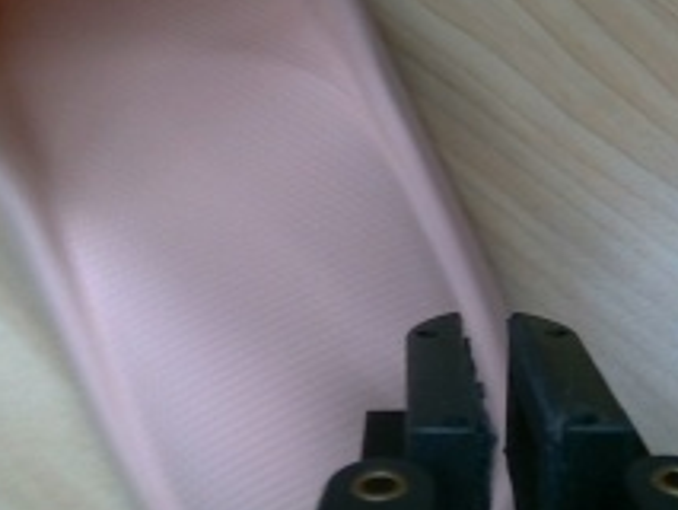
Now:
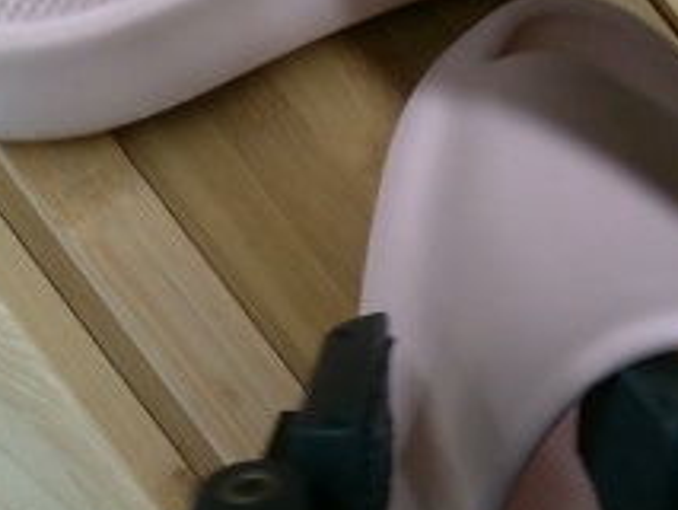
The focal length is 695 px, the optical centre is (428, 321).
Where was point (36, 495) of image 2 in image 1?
out of view
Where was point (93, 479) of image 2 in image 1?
out of view
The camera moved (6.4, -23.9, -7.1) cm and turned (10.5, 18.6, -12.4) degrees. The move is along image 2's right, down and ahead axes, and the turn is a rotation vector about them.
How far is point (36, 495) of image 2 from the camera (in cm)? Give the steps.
Same point in image 1: out of view, so can't triangulate
Depth by eye ≈ 28.4 cm
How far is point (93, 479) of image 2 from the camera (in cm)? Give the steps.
Same point in image 1: out of view, so can't triangulate
Depth by eye ≈ 29.4 cm
